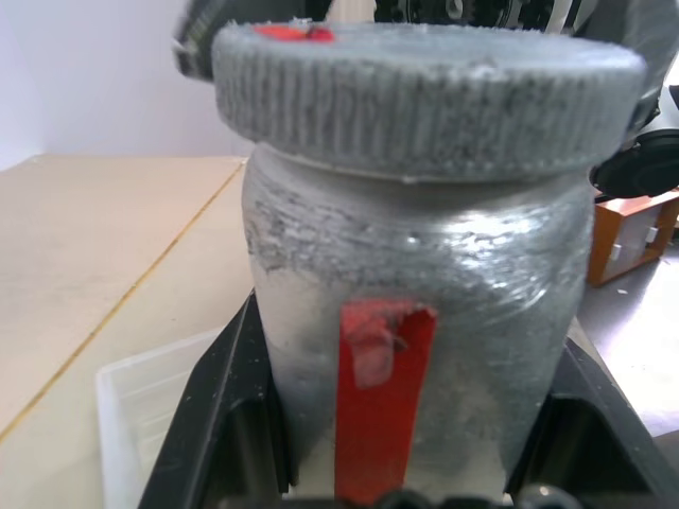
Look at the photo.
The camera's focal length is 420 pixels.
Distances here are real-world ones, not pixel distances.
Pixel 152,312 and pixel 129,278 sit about 6.5 cm from each other.
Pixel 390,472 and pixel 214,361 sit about 3.1 cm from each other.
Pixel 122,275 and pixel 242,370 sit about 39.0 cm from each other.
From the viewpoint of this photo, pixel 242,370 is 6.3 cm away.
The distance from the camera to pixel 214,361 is 6.5 cm.
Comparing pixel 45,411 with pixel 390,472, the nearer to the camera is pixel 390,472.
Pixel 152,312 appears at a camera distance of 35.2 cm.
